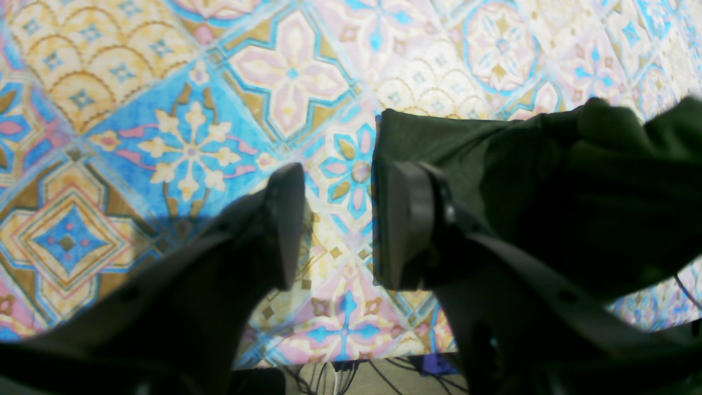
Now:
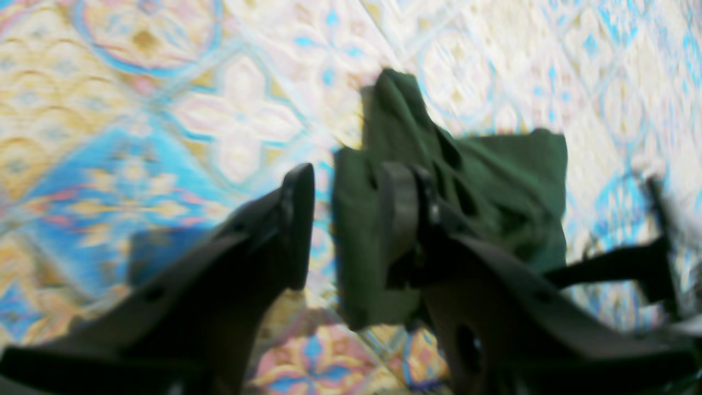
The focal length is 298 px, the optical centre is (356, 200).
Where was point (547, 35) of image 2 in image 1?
[592, 15]
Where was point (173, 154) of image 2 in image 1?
[227, 103]
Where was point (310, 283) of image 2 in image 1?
[349, 242]
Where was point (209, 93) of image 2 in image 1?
[263, 46]
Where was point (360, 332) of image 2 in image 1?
[392, 295]
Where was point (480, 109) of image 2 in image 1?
[521, 84]
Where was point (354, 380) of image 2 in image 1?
[383, 340]
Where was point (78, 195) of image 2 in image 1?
[143, 133]
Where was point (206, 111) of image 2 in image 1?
[260, 64]
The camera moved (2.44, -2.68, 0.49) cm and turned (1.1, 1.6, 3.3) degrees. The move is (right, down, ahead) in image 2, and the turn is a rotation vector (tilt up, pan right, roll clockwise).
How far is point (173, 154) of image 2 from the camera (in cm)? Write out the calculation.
In image 1: (227, 103)
Lens distortion: small
With the camera's turn undone = (227, 103) rotated by (-1.1, -1.6, -3.3) degrees = (213, 116)
Disparity in x = 213 - 173 = 40 px
Pixels from centre = 213 - 356 = -143 px
Depth = (focal length * move right - pixels from centre * move ahead) / disparity = (298 * 2.44 - (-143) * 0.49) / 40 = (727.12 - (-70.07)) / 40 = 797.19 / 40 = 19.9 cm
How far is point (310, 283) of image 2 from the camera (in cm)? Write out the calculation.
In image 1: (349, 242)
Lens distortion: small
With the camera's turn undone = (349, 242) rotated by (-1.1, -1.6, -3.3) degrees = (343, 248)
Disparity in y = 248 - 283 = -35 px
Pixels from centre = 248 - 200 = 48 px
Depth = (focal length * move down - pixels from centre * move ahead) / disparity = (298 * (-2.68) - 48 * 0.49) / (-35) = (-798.64 - 23.52) / (-35) = -822.16 / (-35) = 23.5 cm
